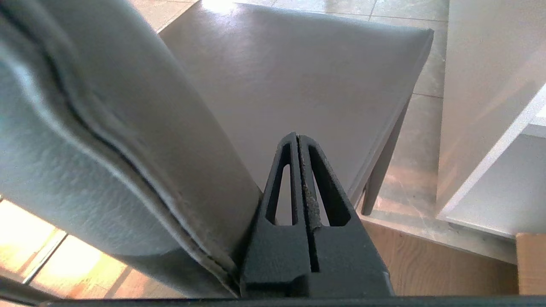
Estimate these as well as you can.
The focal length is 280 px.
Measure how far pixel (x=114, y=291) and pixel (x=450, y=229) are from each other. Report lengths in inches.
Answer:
36.1
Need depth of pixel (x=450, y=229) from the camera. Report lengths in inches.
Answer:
28.8
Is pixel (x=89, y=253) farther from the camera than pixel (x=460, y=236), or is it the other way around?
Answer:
pixel (x=89, y=253)
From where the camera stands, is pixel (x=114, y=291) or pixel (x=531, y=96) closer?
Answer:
pixel (x=531, y=96)
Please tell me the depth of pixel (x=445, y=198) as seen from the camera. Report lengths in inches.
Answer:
28.7
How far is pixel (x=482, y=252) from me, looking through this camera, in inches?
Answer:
27.1
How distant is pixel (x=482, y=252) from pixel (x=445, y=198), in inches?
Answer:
6.0
